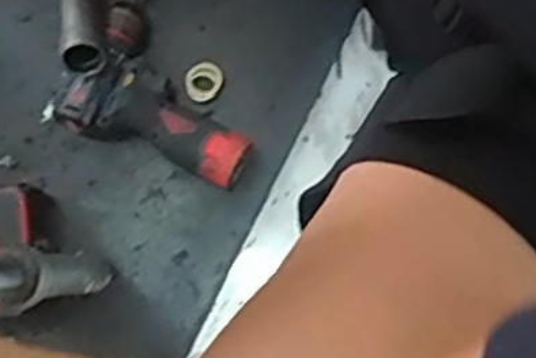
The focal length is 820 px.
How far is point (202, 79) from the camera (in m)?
0.830
